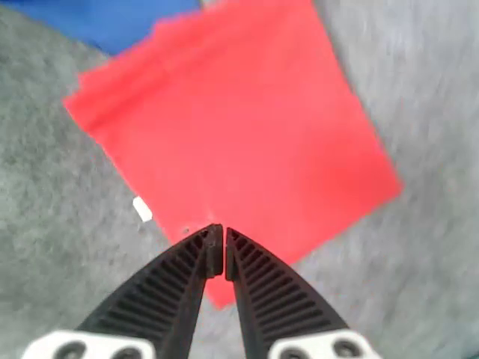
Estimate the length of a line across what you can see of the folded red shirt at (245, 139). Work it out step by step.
Actual size ≈ 18.0 cm
Edges: (165, 20), (317, 246)
Apparent size = √((317 − 165)² + (246 − 20)²) = 272 px
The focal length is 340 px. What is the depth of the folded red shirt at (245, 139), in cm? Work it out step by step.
Distance from the camera = focal length × actual size ÷ apparent size = 340 × 18.0 ÷ 272 = 22.5 cm
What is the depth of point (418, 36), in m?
0.221
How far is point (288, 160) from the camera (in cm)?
23.0
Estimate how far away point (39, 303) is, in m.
0.242
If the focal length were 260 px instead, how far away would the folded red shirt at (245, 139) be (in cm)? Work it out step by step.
Distance from the camera = focal length × actual size ÷ apparent size = 260 × 18.0 ÷ 272 = 17.2 cm
